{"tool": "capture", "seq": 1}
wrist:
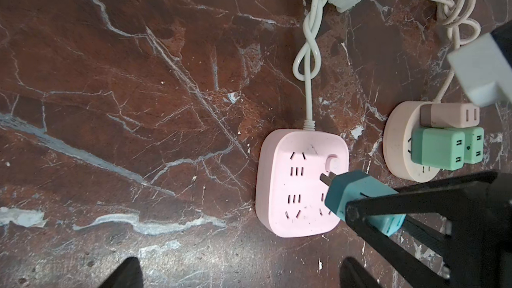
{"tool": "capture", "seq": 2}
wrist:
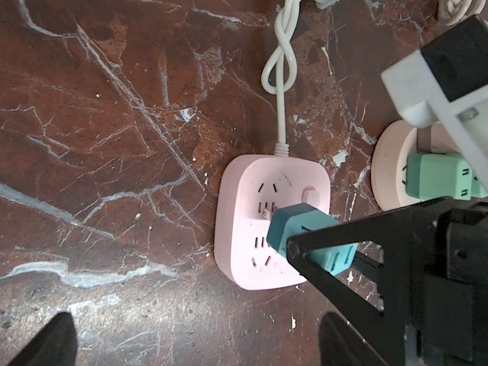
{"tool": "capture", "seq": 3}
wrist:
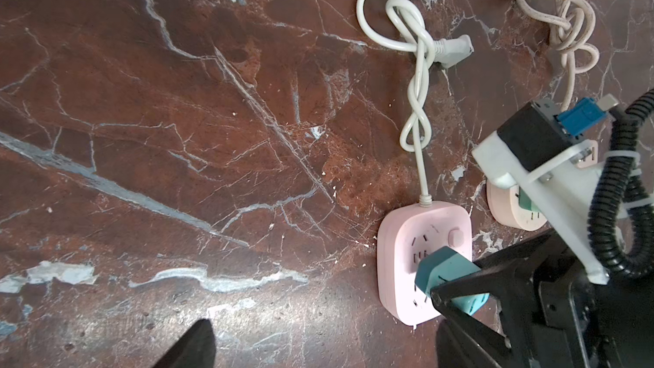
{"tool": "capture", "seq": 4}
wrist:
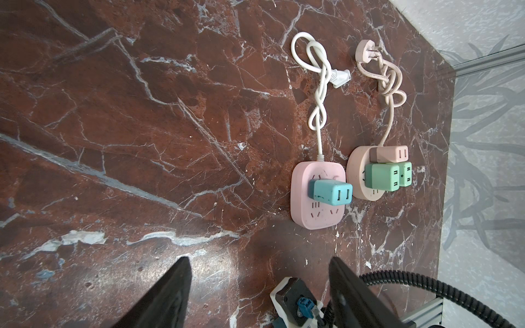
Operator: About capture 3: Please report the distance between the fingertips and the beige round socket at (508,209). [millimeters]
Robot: Distance from the claw tips to the beige round socket at (508,209) is estimated at 305 mm.
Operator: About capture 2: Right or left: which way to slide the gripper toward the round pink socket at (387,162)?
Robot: The round pink socket at (387,162) lies to the gripper's right.
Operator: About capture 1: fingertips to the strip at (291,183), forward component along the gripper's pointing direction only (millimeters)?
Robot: The fingertips would draw level with the strip at (291,183) after a forward move of 137 mm.
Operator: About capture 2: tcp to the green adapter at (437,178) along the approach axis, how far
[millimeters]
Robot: The along-axis distance from the fingertips to the green adapter at (437,178) works out to 193 mm.
